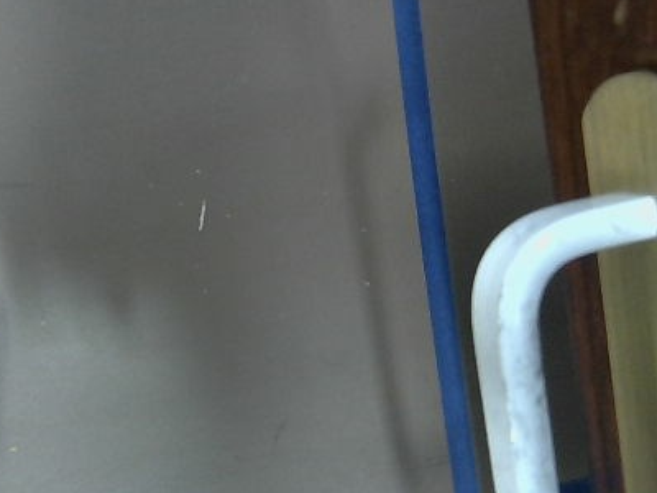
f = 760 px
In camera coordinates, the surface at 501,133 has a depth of 29 cm.
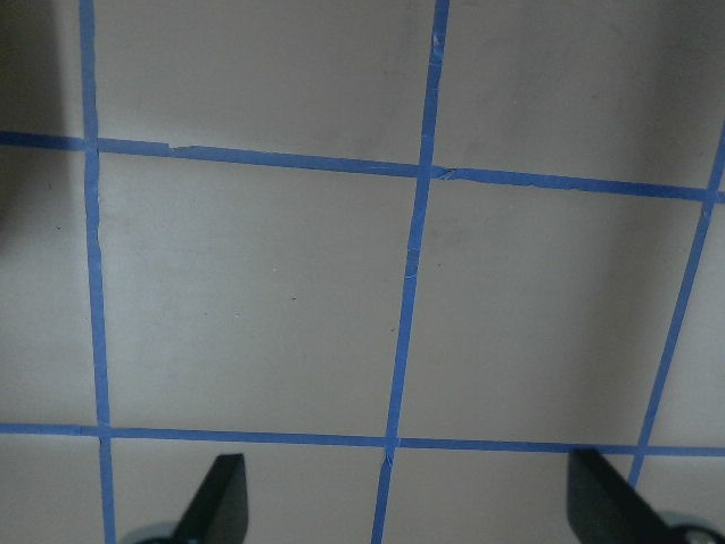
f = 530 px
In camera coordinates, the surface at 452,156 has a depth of 40 cm.
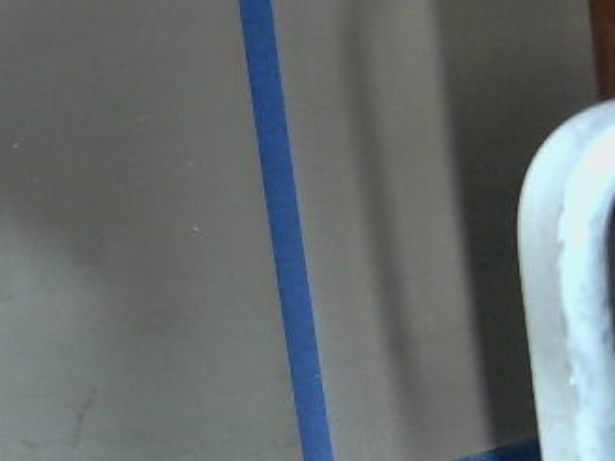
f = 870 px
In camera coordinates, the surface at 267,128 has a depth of 26 cm.
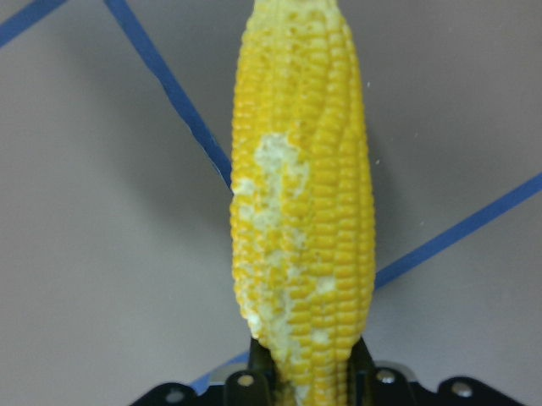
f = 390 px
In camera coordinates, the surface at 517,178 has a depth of 24 cm.
